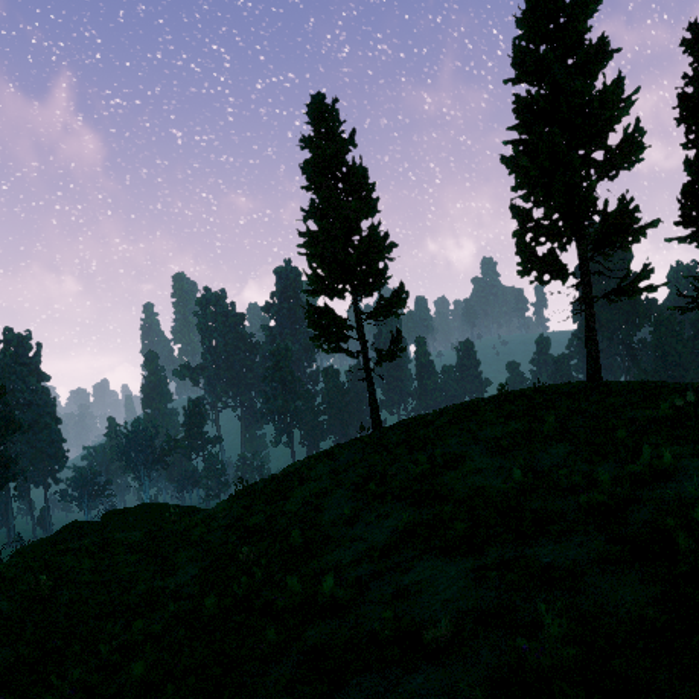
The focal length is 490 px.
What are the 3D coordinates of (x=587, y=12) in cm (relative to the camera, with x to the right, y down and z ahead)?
(806, -1123, 1793)

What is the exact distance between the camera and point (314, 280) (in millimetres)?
23519

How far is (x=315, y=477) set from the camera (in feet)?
57.5

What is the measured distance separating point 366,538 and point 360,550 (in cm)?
67

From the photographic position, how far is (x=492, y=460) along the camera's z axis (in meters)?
11.9

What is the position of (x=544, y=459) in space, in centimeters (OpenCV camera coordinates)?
(440, 252, 1077)

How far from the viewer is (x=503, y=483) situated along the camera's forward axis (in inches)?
399

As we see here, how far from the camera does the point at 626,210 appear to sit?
1548cm

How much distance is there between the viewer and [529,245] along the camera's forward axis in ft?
60.4

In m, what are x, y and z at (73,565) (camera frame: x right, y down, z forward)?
(-9.27, 7.32, 15.66)

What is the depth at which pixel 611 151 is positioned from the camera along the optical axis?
55.7 feet

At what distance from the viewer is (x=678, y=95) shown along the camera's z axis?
2224cm

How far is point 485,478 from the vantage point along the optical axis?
10.9 metres
